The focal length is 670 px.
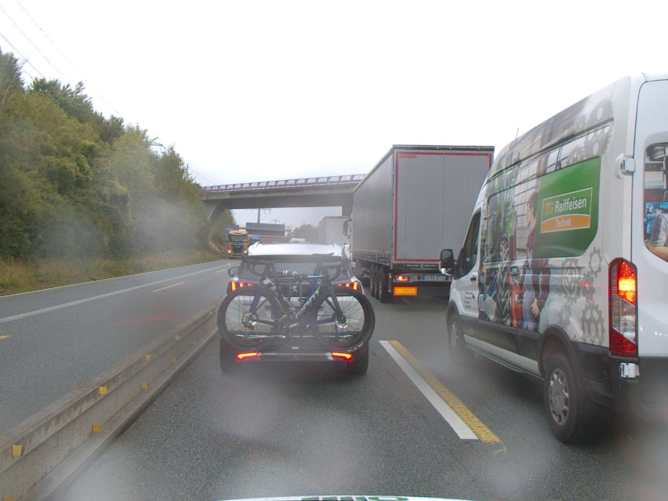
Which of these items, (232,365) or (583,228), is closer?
(583,228)

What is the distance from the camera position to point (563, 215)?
5.70 m

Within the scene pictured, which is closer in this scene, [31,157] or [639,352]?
[639,352]

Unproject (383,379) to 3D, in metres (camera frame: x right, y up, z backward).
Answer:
(0.50, -1.26, -6.89)

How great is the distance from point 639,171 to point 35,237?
33.2 meters

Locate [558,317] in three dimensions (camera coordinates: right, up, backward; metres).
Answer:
(1.88, -0.53, -5.68)

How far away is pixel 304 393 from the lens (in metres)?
6.83

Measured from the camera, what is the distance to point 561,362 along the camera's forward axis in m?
5.80

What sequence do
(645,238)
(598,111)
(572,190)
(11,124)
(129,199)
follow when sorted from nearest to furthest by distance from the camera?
(645,238), (598,111), (572,190), (11,124), (129,199)

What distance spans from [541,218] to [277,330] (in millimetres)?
2819

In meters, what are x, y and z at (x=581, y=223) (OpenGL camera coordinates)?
(1.93, 0.20, -5.31)

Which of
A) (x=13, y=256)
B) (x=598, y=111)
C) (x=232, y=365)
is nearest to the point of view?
(x=598, y=111)

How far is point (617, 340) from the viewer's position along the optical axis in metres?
4.70

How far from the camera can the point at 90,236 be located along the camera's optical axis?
38.8m

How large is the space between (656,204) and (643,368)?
1031mm

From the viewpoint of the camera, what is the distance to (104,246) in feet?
132

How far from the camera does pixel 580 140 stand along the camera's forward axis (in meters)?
5.43

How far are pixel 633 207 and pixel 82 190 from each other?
40792 mm

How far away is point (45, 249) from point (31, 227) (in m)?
1.81

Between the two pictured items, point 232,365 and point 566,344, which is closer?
point 566,344

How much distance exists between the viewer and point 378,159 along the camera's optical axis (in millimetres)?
16655

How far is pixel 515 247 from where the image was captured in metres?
6.84

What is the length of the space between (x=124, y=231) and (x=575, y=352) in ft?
138
